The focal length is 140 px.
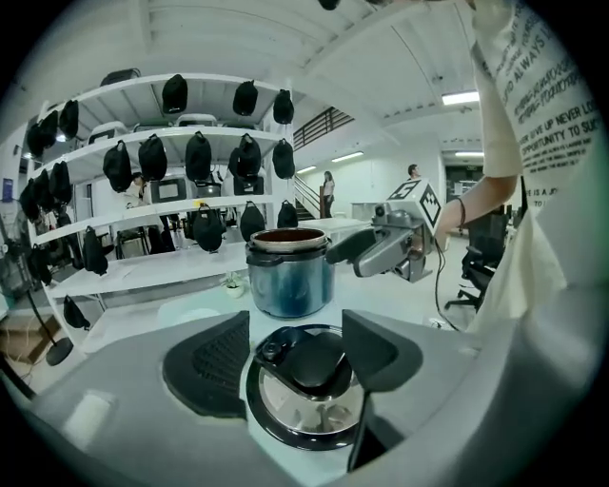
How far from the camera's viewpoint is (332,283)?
39.0 cm

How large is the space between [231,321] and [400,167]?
4.78 m

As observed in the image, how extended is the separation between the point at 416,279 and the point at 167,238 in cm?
263.1

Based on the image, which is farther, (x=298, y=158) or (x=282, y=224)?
(x=298, y=158)

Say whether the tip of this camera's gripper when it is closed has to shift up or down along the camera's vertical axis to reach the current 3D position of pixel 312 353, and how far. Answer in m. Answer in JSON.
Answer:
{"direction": "down", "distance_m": 0.108}

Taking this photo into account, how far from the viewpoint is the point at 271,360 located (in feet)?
0.62

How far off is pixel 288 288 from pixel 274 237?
225 millimetres

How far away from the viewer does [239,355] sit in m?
0.07

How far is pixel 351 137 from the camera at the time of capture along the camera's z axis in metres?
3.40

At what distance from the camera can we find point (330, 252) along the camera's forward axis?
230 millimetres

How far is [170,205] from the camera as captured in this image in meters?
0.59

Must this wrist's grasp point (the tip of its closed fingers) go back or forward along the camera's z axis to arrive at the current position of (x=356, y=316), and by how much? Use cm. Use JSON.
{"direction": "back", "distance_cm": 2.9}

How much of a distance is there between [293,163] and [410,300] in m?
0.95

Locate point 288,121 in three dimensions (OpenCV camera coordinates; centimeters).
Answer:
(-7.2, -82.6, 80.6)

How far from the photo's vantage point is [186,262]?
2.741 feet

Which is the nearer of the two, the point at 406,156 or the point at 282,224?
the point at 282,224

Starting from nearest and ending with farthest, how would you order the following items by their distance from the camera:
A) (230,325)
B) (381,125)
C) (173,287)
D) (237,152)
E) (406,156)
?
(230,325) < (237,152) < (173,287) < (381,125) < (406,156)

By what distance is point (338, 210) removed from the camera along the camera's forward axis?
5.01 m

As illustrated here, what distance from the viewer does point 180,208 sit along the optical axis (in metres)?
0.62

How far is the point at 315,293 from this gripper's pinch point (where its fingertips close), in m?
0.25

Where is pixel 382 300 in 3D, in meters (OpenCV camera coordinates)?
(0.269, 0.188, 0.414)

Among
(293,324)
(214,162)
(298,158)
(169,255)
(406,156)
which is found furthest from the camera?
(298,158)

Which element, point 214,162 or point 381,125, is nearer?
point 214,162

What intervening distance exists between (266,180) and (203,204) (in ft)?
1.86

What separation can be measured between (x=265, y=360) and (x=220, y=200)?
2.602 feet

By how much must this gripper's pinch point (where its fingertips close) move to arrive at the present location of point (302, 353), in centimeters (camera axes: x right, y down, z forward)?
(-0.4, 11.2, 7.3)

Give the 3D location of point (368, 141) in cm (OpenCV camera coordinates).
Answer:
(204.7, -300.7, 349.8)
